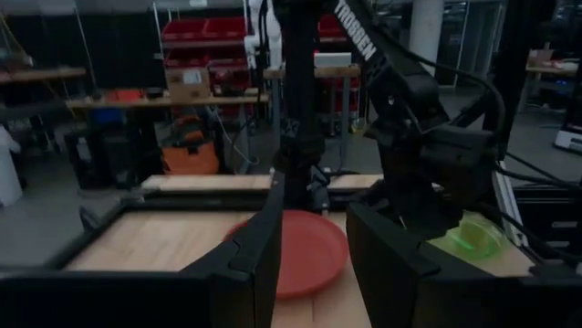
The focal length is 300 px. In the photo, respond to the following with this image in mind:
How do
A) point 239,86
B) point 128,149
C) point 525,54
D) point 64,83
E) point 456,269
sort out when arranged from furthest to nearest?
point 64,83, point 239,86, point 128,149, point 525,54, point 456,269

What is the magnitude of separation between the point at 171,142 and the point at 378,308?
2778 millimetres

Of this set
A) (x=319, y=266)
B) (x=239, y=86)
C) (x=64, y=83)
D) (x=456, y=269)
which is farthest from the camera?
(x=64, y=83)

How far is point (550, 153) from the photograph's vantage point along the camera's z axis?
3138 mm

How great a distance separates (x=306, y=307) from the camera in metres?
0.380

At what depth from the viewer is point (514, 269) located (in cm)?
43.0

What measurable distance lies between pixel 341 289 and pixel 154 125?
304.9cm

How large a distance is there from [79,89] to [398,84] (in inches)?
170.97

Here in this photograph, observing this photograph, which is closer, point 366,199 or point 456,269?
point 456,269

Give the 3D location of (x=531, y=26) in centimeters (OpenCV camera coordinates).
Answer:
(37.3, -21.4, 45.3)

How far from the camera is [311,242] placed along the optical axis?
482 mm

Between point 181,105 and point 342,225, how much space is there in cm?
242.1

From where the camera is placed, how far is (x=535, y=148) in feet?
10.730

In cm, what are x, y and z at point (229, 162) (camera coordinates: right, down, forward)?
(-63.2, -1.8, 304.7)

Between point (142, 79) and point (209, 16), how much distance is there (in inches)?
50.75

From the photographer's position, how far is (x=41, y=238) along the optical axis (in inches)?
81.09

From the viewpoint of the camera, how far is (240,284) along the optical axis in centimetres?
5.0

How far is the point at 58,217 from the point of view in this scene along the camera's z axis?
7.602 feet

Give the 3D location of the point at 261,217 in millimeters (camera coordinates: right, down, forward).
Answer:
(-9, 16, 89)

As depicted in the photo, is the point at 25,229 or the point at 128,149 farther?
the point at 128,149

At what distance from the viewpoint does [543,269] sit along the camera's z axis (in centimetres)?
41.8

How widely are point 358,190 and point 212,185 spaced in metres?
0.348

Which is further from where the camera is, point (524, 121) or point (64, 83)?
point (524, 121)
